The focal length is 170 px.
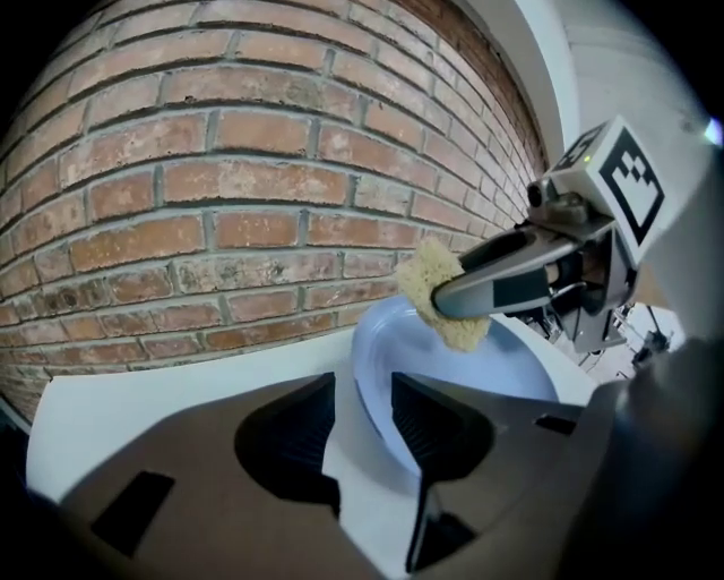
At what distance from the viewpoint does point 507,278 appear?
3.24 inches

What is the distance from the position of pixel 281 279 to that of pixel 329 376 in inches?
7.75

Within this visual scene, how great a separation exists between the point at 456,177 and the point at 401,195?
0.172 metres

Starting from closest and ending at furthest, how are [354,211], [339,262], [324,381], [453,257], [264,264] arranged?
[324,381] → [453,257] → [264,264] → [354,211] → [339,262]

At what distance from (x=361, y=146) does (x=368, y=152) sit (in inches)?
0.54

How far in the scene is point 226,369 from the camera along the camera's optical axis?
134 millimetres

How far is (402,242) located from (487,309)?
258mm

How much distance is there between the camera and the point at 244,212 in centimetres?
17.7

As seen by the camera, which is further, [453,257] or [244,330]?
[244,330]

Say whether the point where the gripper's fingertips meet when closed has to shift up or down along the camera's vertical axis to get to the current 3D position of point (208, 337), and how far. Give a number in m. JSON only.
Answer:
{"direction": "down", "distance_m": 0.024}

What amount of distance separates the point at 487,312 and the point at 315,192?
0.766ft

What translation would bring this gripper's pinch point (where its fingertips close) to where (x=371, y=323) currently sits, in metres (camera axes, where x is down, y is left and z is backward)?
(-0.016, -0.004, -0.083)

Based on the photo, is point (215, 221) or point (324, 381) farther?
point (215, 221)

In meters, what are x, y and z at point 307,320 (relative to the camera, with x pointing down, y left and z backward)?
(0.056, 0.101, -0.312)

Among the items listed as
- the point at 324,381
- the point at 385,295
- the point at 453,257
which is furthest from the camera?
the point at 385,295

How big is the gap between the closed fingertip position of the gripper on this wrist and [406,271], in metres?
0.075

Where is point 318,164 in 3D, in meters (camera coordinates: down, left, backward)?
(-0.164, 0.055, -0.190)

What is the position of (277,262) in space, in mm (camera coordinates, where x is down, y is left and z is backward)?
(-41, 120, -230)

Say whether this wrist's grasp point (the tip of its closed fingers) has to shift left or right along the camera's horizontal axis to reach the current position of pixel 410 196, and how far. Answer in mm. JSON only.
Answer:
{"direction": "right", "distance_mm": 82}

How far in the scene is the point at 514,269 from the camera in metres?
0.079

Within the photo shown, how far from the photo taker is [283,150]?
16.1 cm

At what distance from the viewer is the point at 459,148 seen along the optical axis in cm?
27.7

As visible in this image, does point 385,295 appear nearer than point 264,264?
No

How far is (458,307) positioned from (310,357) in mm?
150

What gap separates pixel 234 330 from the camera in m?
0.244

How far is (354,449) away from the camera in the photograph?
0.352 feet

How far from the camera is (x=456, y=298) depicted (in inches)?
4.29
